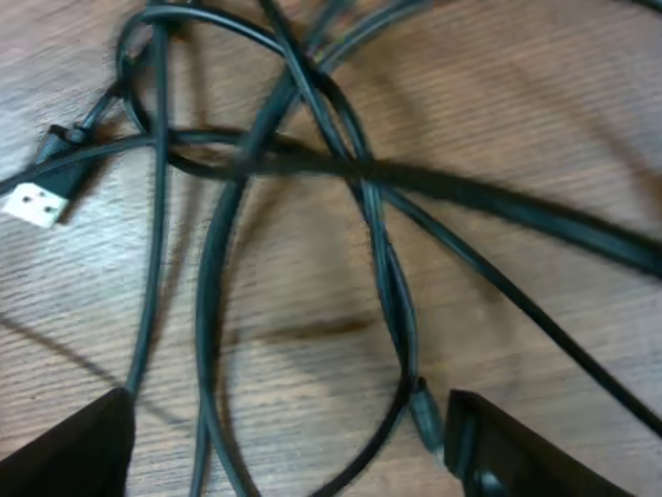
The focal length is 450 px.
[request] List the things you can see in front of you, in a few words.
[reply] Black cables, a USB plug, a wood-grain surface, dark gripper fingertips
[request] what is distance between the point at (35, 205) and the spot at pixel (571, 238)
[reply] approximately 144 millimetres
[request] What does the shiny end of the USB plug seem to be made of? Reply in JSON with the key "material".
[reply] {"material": "metal"}
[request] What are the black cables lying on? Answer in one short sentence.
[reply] The black cables are lying on a brown wood-grain surface.
